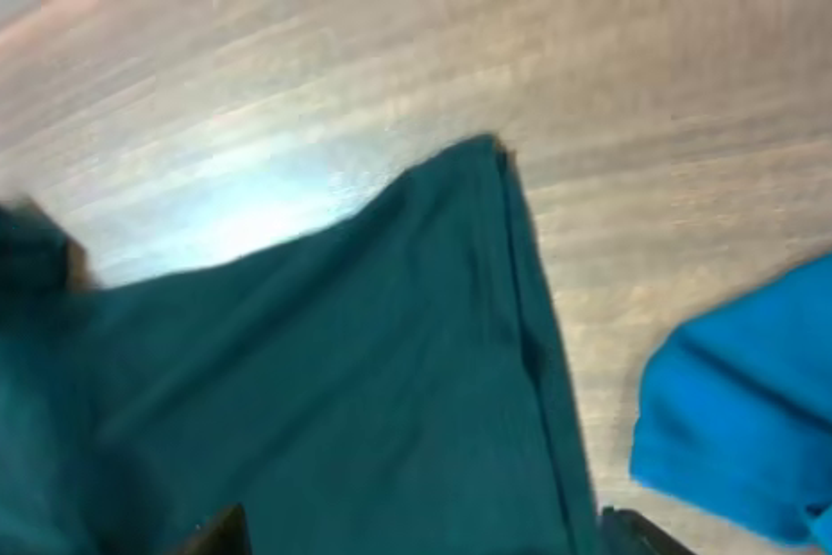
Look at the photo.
> In which horizontal direction in the image should the gripper be moved to increase its clearance from the blue fabric at <813, 387>?
left
> Which side of the cloth at <321, 384> are the gripper jaws on in the image, right or left?
right
> Destination is the blue fabric at <813, 387>. Moving the cloth at <321, 384> there: closer to the camera or farther from the camera?
closer
